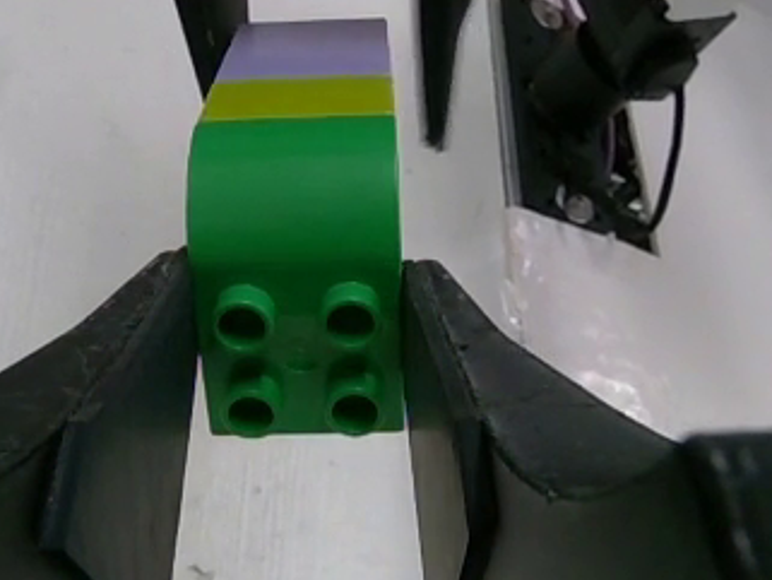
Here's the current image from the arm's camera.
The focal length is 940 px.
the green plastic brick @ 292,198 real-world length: 49 mm
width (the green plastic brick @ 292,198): 30 mm
